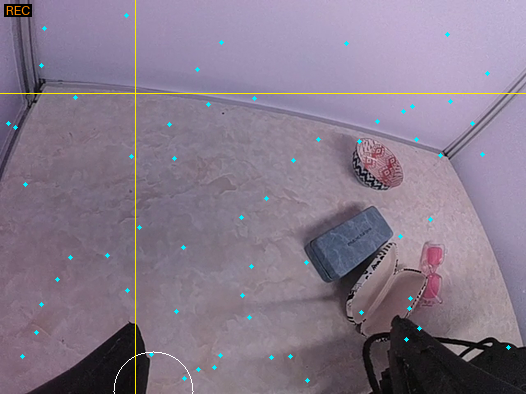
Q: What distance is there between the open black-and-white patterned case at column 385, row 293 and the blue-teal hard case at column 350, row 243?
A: approximately 10.7 cm
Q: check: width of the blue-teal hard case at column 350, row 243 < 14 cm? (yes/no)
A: yes
